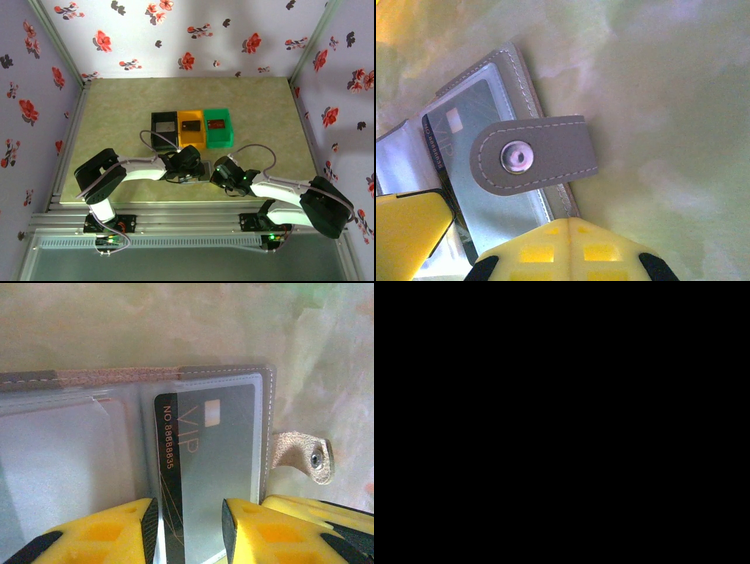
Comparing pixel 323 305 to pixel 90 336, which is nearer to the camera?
pixel 90 336

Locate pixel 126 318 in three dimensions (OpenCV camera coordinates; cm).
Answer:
(-2.2, -3.8, 8.2)

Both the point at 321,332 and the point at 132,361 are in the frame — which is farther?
the point at 321,332

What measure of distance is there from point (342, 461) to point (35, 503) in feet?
0.71

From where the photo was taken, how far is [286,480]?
0.15 m

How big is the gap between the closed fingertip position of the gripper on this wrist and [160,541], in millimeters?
23

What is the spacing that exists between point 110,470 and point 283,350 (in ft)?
0.37

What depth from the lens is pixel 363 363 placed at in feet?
0.60

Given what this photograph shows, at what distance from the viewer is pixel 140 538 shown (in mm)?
75

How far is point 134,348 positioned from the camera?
0.09 metres

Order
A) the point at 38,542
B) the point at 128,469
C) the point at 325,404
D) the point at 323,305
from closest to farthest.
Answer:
the point at 38,542 → the point at 128,469 → the point at 323,305 → the point at 325,404

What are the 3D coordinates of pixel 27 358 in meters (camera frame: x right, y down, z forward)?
(-0.048, -0.020, 0.069)

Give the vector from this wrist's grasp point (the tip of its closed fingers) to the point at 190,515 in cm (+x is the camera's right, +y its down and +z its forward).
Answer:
(0.1, 1.1, 0.6)

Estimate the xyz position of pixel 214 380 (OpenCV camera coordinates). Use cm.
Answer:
(1.2, -1.8, 9.8)

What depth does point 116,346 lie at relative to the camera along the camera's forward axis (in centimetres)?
8.2

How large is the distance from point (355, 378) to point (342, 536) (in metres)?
0.13

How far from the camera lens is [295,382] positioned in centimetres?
14.0

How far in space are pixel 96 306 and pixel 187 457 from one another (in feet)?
0.21

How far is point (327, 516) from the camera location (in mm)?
117

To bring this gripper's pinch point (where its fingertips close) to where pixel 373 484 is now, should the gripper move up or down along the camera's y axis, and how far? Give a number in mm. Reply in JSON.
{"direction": "down", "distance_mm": 34}

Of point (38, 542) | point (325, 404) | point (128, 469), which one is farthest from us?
point (325, 404)

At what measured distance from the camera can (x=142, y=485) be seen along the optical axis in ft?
0.28

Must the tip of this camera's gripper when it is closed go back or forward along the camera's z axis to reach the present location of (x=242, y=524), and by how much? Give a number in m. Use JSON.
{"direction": "back", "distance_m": 0.024}

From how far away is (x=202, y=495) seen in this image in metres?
0.10

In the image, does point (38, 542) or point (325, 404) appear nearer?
point (38, 542)

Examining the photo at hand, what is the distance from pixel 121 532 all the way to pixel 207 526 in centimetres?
5.6
